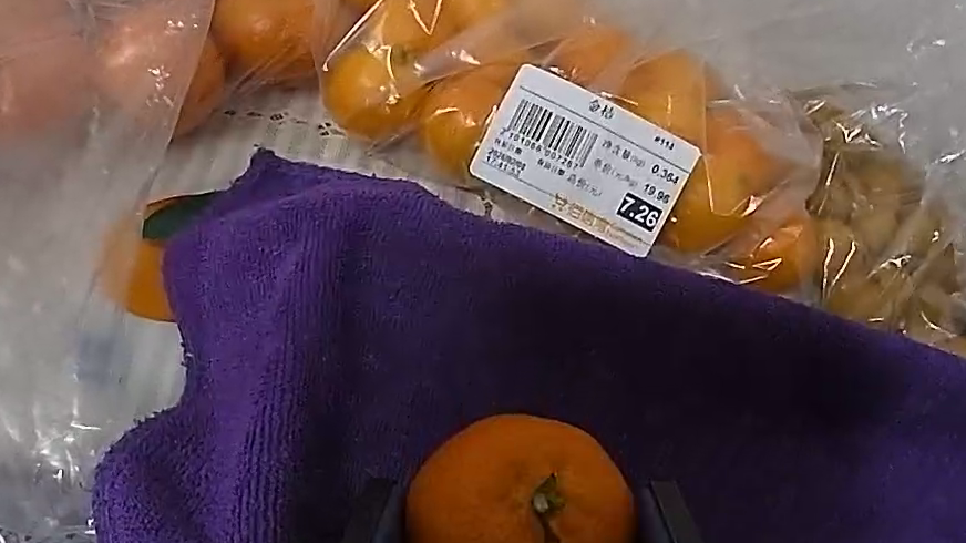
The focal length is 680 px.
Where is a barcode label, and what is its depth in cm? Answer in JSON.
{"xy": [559, 147], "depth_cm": 18.6}
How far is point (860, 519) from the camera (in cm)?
18.0
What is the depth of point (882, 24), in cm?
21.2
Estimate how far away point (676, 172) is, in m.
0.188
